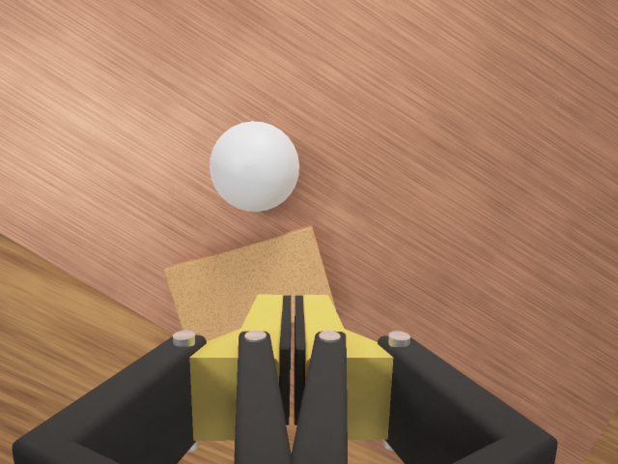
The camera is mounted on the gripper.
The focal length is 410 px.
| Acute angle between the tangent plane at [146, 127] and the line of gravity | 90° |
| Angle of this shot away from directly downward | 4° |
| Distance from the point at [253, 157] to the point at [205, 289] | 9.8 cm |
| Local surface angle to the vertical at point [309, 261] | 90° |
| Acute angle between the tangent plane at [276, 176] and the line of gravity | 53° |
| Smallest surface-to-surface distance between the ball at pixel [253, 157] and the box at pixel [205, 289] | 1.9 cm |
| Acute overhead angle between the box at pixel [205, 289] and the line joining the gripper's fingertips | 17° |
